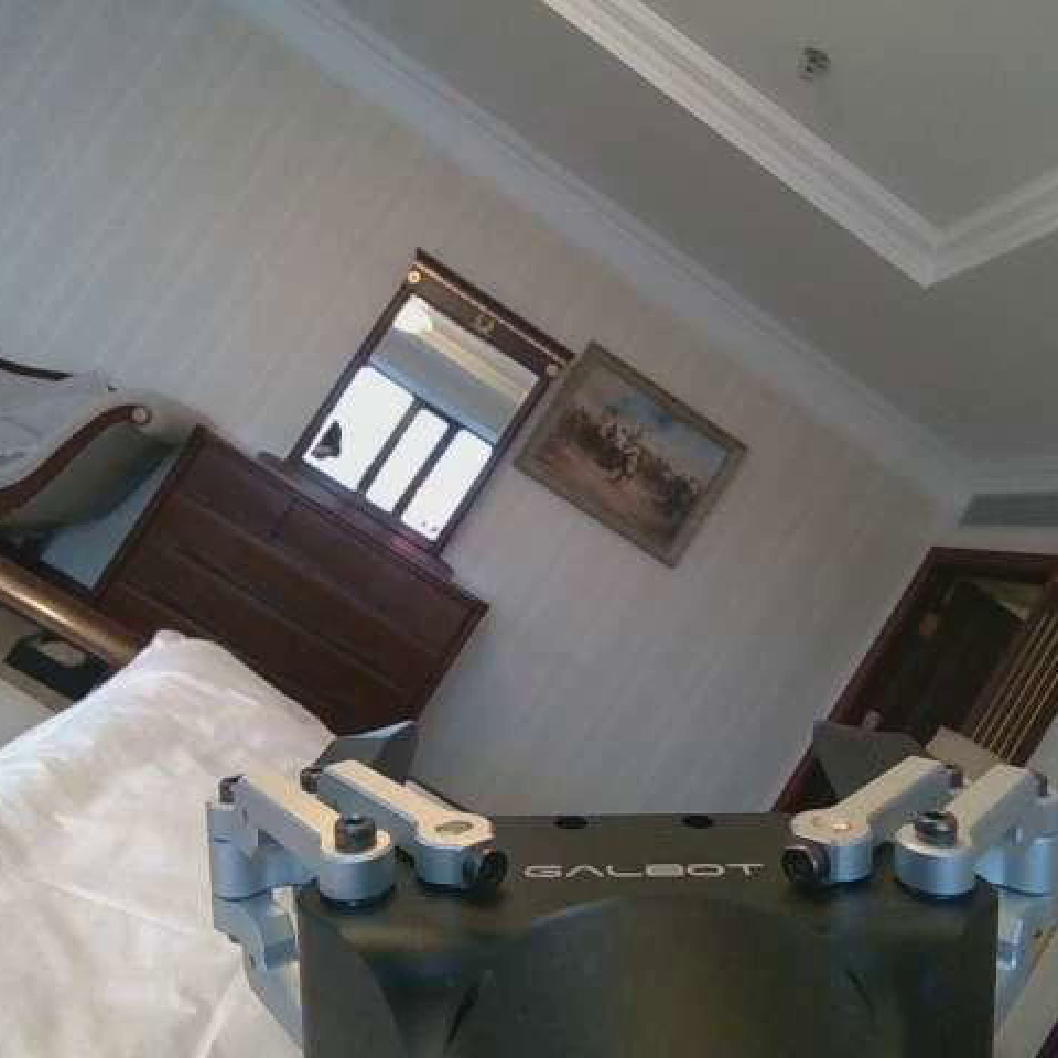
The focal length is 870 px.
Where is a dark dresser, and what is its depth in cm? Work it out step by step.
Pixel: (283, 583)
Opposite edges: (145, 517), (445, 672)
Apparent size = sqrt((445 - 145)^2 + (672 - 517)^2) = 338 px
Real size ≈ 111.7 cm
Distance = focal length * real size / apparent size = 870 * 111.7 / 338 = 287.5 cm
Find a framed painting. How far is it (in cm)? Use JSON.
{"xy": [631, 452], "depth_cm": 356.1}
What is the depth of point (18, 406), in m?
2.888
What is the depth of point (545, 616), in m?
3.538
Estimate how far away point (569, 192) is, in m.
3.453
